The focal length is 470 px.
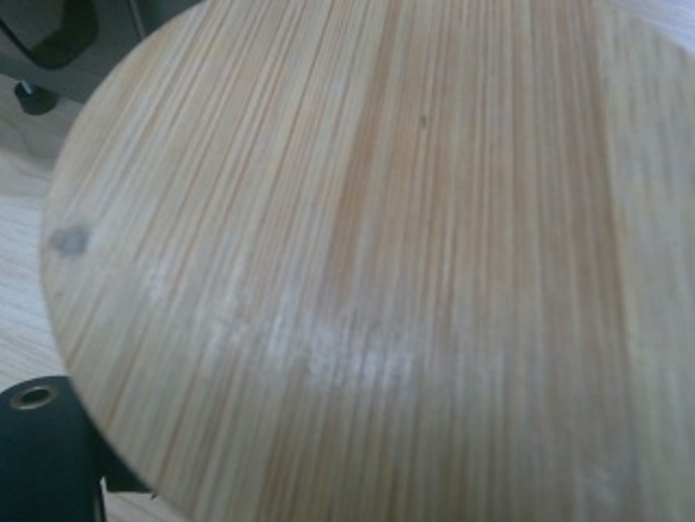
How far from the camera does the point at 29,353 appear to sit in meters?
0.15

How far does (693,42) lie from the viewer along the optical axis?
9.77 inches

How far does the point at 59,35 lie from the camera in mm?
136

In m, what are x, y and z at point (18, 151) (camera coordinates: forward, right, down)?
(0.191, -0.138, -0.046)

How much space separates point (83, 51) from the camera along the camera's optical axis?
14.8 cm

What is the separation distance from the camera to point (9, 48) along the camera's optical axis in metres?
0.13

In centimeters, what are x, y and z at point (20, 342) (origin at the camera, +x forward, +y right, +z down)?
(15.1, -10.8, 2.7)

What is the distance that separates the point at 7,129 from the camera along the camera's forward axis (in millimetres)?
197

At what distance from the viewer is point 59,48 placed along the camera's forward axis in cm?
13.9

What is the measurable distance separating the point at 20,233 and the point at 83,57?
6.9cm

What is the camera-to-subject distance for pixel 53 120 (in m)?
0.20

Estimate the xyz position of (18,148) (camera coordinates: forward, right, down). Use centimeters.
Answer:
(19.2, -13.9, -4.7)

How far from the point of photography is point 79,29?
139 mm
